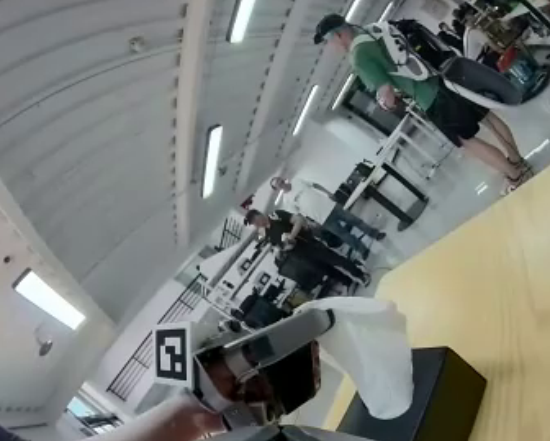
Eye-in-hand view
- depth reading for point [190, 327]: 21.2 cm.
- point [120, 199]–point [177, 218] distance: 142.2 cm.
- point [177, 218] or point [478, 440] nearer camera: Point [478, 440].
- point [190, 327]–point [478, 440] distance: 28.8 cm.
- depth to point [89, 313]: 249.5 cm.
- real distance point [418, 274] to point [89, 313]: 342.6 cm.
- viewer distance to point [120, 199]: 259.7 cm.
- which nearer point [390, 315] or point [418, 274]: Point [390, 315].
